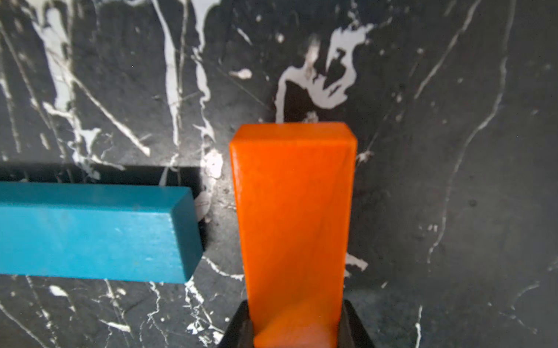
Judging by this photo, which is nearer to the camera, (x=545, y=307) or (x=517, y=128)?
(x=517, y=128)

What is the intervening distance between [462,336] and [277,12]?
139 mm

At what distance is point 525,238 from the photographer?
8.1 centimetres

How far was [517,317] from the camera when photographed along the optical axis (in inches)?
3.75

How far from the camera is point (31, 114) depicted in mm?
88

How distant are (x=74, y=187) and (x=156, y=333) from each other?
7.8cm

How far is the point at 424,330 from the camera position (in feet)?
0.343

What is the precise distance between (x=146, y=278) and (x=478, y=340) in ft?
0.456

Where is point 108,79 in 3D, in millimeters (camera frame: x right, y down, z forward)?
(-51, -27, 79)

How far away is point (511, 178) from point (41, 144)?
15.7 cm

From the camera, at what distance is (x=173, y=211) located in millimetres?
80

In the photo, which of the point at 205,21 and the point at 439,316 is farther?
the point at 439,316

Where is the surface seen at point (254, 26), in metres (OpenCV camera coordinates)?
(-0.006, -0.037, 0.067)

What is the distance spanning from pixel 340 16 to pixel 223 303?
112 mm

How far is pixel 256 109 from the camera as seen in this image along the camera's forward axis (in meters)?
0.076

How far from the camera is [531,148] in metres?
0.069

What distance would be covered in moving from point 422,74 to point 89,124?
0.104 metres

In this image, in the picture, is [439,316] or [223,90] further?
[439,316]

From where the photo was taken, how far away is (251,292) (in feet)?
0.246

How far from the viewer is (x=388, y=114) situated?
0.233 ft

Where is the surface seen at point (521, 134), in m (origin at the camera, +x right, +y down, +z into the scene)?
(0.072, -0.011, 0.068)
